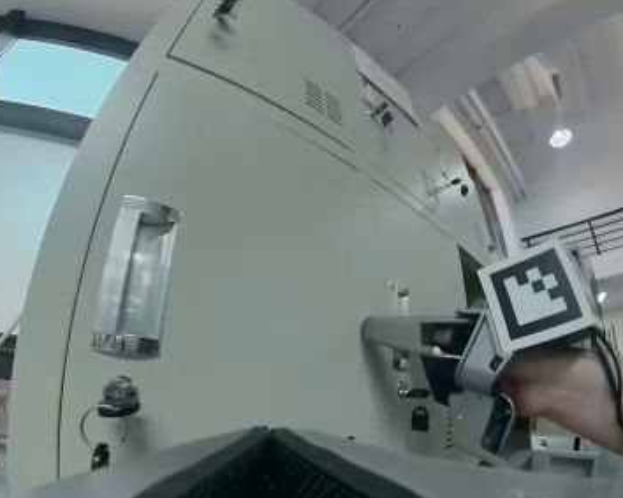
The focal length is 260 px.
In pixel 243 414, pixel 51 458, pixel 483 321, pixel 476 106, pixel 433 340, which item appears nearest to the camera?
pixel 51 458

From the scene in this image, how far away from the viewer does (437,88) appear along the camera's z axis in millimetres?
1532

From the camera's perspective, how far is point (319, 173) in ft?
0.98

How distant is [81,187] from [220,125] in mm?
135

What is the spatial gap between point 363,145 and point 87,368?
0.41m

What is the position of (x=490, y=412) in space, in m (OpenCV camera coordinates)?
(0.143, 0.117, 0.165)

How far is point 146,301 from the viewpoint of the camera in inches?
5.60

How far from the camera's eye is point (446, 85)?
4.928 feet

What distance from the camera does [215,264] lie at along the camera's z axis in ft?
0.60

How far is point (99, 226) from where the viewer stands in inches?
5.43

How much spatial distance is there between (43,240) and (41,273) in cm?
2.1

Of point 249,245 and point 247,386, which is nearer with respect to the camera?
point 247,386

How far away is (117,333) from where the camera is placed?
0.407 ft

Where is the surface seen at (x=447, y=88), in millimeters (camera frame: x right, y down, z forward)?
(844, -996, 1516)

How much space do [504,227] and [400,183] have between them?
20.755 feet

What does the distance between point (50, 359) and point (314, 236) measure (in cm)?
22.9

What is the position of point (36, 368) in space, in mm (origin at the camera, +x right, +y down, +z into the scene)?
(-147, 58, 87)

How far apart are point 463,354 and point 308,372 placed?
12.4 centimetres

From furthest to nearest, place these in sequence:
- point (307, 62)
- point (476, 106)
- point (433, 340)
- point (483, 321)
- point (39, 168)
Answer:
1. point (476, 106)
2. point (39, 168)
3. point (307, 62)
4. point (433, 340)
5. point (483, 321)

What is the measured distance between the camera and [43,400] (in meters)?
0.08

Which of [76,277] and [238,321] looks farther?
[238,321]

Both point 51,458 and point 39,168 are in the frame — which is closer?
point 51,458

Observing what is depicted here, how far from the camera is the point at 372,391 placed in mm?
244
